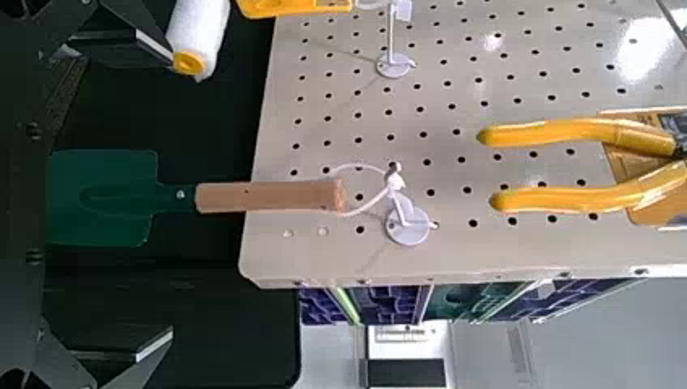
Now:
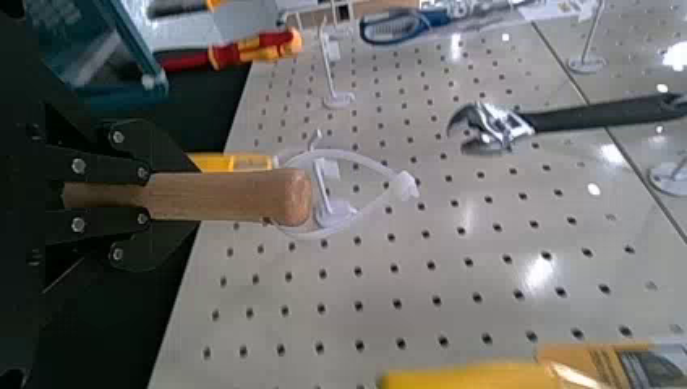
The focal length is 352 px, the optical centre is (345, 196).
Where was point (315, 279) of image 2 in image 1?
[382, 117]
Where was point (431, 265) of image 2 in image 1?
[485, 103]
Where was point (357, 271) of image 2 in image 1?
[419, 109]
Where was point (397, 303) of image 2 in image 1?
[457, 132]
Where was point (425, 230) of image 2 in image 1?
[478, 77]
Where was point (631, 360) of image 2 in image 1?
[667, 120]
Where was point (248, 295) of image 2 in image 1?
[323, 130]
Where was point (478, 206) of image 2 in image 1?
[526, 57]
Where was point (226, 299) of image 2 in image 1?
[303, 134]
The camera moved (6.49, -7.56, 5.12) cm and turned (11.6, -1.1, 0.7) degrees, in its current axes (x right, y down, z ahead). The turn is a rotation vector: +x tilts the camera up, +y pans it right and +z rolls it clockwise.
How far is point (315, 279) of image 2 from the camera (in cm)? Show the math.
In image 1: (382, 117)
Lens distortion: small
Without the rotation = (382, 117) rotated by (-11.6, 1.1, -0.7) degrees = (387, 189)
Parallax in y = 189 − 279 = -90 px
Pixels from centre = 189 − 196 = -7 px
Depth = (focal length × move down − pixels from centre × move ahead) ÷ parallax = (352 × (-7.56) − (-7) × 5.12) ÷ (-90) = (-2661.12 − (-35.84)) ÷ (-90) = -2625.28 ÷ (-90) = 29.2 cm
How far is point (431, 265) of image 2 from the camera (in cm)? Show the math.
In image 1: (485, 103)
Lens distortion: small
Without the rotation = (485, 103) rotated by (-11.6, 1.1, -0.7) degrees = (488, 174)
Parallax in y = 174 − 265 = -91 px
Pixels from centre = 174 − 196 = -22 px
Depth = (focal length × move down − pixels from centre × move ahead) ÷ parallax = (352 × (-7.56) − (-22) × 5.12) ÷ (-91) = (-2661.12 − (-112.64)) ÷ (-91) = -2548.48 ÷ (-91) = 28.0 cm
